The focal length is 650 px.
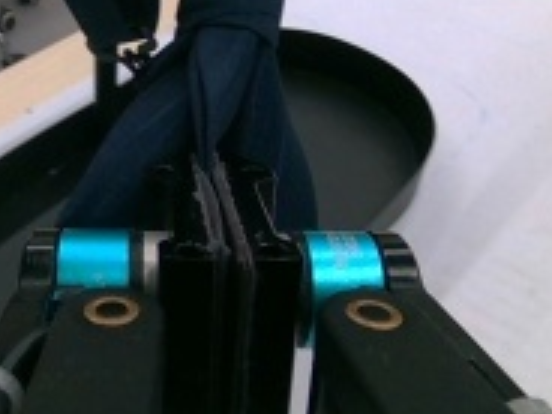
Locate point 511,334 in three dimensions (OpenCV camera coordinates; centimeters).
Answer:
(9.8, 5.4, 30.9)

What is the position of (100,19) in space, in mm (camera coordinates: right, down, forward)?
(-35, -38, 127)

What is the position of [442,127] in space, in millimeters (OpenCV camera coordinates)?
(94, -47, 405)

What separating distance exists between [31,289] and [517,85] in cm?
41.2

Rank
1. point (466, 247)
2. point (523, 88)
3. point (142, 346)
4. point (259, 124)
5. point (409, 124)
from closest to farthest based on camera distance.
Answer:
point (142, 346) → point (259, 124) → point (466, 247) → point (409, 124) → point (523, 88)

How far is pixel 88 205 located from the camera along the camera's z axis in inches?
4.00

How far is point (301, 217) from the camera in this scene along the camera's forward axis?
12.9 centimetres

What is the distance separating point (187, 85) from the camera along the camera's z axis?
10.5 cm

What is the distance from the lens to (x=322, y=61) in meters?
0.411

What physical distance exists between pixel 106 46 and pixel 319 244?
0.234ft

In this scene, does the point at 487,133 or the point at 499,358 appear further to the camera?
the point at 487,133

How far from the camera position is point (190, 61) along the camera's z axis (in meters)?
0.104

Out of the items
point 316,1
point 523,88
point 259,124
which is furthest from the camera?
point 316,1

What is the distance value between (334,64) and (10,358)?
1.184ft

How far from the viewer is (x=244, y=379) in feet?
0.286

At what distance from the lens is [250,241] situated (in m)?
0.088

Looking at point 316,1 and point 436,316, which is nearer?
point 436,316

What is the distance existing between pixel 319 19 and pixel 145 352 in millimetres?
441

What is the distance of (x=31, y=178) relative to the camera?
321 mm

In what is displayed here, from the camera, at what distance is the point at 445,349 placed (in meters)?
0.073

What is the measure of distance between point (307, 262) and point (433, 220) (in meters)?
0.272

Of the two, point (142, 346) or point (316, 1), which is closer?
point (142, 346)
